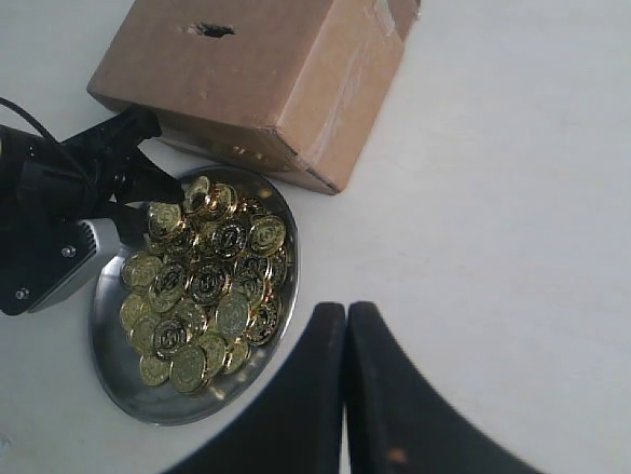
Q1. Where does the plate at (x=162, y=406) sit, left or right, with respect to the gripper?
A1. left

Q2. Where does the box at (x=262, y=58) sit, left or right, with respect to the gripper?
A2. left

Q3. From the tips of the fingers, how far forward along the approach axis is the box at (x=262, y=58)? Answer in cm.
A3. 26.1

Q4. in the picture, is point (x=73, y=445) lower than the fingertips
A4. yes

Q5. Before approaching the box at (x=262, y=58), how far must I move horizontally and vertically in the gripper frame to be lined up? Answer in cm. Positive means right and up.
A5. (-5.0, 3.3)

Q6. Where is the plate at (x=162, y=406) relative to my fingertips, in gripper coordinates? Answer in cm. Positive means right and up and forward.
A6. (-13.4, -21.9, 22.3)

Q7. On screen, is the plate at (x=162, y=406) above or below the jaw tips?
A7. below

